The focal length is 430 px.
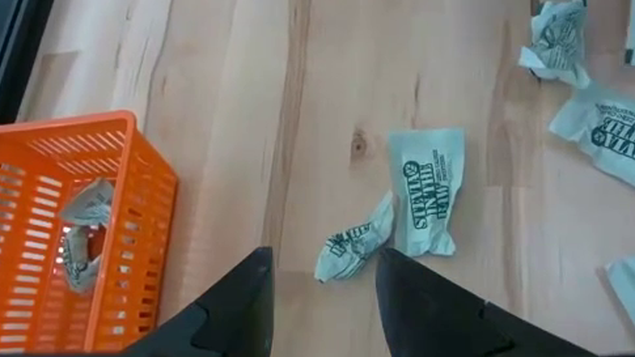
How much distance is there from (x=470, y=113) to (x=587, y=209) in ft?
0.213

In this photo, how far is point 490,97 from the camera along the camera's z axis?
0.210 metres

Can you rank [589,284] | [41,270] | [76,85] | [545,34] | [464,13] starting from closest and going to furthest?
1. [589,284]
2. [545,34]
3. [464,13]
4. [41,270]
5. [76,85]

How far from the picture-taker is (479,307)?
0.241ft

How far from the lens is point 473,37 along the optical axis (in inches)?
8.75

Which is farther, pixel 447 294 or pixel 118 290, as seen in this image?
pixel 118 290

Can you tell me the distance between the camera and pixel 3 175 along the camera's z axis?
0.773ft

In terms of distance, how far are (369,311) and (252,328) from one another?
13.2cm

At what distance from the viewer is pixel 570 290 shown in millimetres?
175

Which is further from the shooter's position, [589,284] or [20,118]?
[20,118]

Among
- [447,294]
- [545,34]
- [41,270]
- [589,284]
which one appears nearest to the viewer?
[447,294]

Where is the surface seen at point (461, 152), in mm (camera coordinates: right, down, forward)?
(65, -12, 199)

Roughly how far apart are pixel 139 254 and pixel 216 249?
0.040 meters

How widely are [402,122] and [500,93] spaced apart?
0.047 meters

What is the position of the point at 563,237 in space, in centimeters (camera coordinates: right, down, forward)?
(10.2, 2.5, 18.2)

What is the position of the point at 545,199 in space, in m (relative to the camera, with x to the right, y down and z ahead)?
(0.097, 0.009, 0.188)

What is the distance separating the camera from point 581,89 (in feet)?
0.647

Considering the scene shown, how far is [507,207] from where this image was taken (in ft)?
0.630

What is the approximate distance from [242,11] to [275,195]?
13.1cm

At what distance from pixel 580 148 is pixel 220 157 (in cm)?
17.9

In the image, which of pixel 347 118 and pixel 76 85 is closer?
pixel 347 118

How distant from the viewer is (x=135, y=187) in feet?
0.665

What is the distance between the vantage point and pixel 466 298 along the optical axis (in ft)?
0.253
